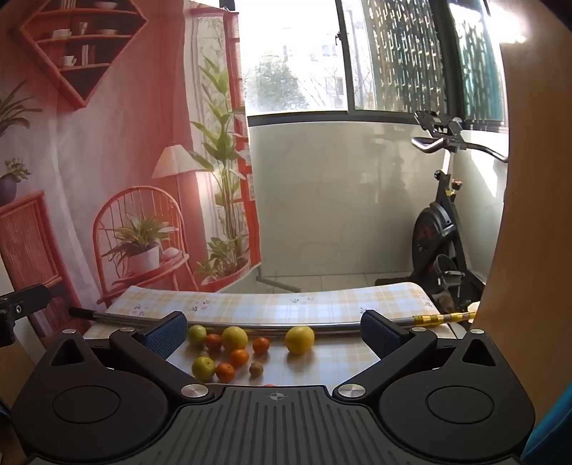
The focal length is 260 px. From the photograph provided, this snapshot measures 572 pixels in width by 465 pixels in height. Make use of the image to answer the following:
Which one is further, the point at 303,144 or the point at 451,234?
the point at 303,144

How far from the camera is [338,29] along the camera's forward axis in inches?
48.12

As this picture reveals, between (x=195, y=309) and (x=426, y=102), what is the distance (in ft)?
6.074

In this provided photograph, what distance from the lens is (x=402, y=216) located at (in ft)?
5.100

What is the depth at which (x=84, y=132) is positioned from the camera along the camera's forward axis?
66.0 cm

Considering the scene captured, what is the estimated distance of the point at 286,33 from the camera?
1274 millimetres

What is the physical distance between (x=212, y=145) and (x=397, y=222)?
3.899ft

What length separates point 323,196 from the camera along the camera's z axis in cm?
155.7

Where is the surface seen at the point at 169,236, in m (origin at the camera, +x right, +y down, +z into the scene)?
(-0.429, -0.056, 1.051)

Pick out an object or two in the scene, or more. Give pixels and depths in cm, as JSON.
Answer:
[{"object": "fruits", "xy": [232, 346], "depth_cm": 51.4}, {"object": "rod", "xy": [250, 327], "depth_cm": 57.6}]

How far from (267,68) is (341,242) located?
120.6 cm

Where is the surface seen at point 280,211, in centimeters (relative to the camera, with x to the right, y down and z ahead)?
(3.9, -23.7, 160.4)

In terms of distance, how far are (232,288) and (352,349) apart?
3.316 ft

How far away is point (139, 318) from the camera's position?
62.3 cm

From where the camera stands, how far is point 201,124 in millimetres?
1064

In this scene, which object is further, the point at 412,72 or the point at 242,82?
the point at 412,72

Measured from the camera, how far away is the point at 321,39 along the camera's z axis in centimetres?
126.9

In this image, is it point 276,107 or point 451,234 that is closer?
point 451,234
